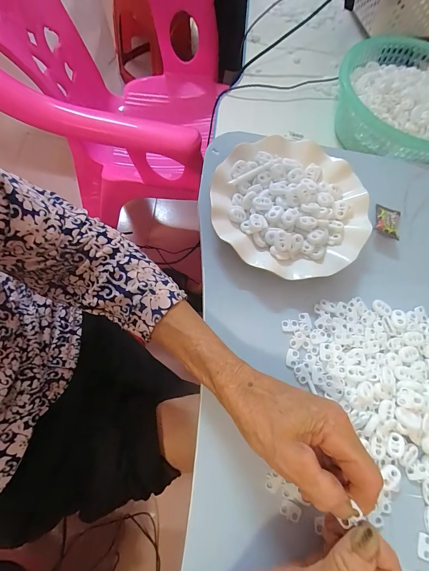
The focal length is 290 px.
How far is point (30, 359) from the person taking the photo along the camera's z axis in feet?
1.068

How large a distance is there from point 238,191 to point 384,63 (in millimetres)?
414

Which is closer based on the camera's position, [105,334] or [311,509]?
[311,509]

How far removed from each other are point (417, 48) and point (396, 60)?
0.098 feet

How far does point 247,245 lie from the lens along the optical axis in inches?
12.20

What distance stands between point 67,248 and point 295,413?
0.789ft

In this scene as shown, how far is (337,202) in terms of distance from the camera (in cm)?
33.6

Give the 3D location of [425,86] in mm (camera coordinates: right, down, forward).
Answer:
(343, -323, 463)

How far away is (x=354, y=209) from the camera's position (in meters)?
0.335

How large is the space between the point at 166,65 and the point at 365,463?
3.741 ft

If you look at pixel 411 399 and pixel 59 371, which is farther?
pixel 59 371

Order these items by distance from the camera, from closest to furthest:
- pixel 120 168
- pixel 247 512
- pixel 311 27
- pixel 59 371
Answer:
pixel 247 512
pixel 59 371
pixel 311 27
pixel 120 168

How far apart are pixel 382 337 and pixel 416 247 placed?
13.4 centimetres

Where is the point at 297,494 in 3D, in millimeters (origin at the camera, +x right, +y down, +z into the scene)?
(72, 181, 247)

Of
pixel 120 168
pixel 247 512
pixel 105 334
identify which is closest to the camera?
pixel 247 512

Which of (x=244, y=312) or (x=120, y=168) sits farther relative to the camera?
(x=120, y=168)

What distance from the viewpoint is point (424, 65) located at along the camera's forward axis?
482 mm

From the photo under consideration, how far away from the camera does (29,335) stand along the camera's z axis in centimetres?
33.5

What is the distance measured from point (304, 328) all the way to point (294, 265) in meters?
0.069

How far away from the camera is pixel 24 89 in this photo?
45.4 centimetres

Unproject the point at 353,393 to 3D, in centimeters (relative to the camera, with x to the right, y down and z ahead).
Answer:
(13.4, 10.5, 27.6)

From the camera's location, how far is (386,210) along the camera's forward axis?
0.360 m

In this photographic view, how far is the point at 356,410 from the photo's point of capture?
270mm
